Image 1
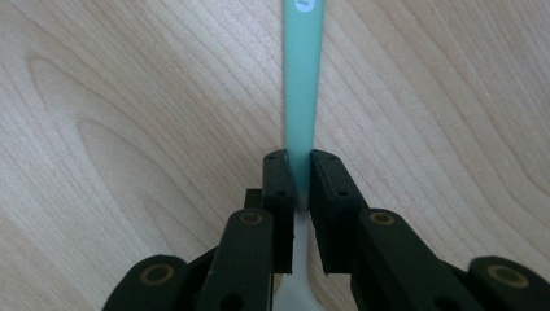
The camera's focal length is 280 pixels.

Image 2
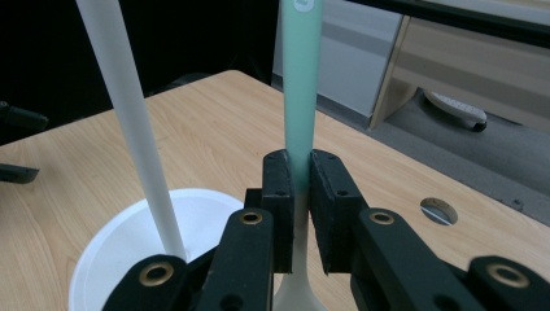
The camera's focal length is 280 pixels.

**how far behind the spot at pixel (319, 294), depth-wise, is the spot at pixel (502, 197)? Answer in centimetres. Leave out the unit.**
93.5

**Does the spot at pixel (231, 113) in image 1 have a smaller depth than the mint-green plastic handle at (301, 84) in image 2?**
no

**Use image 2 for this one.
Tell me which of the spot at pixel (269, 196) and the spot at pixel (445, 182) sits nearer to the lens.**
spot at pixel (269, 196)

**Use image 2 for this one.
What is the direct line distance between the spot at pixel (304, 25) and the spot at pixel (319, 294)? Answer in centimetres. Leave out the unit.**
28.8

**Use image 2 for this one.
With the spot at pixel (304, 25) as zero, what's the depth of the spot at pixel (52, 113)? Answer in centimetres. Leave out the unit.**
124.0

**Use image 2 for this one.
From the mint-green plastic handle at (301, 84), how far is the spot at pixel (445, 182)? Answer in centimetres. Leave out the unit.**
44.5

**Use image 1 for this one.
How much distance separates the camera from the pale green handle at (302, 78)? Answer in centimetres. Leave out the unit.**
9.3

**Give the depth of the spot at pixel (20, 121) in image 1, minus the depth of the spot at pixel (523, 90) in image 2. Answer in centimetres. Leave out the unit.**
-96.2

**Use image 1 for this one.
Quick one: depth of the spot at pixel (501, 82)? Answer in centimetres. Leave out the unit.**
11.0

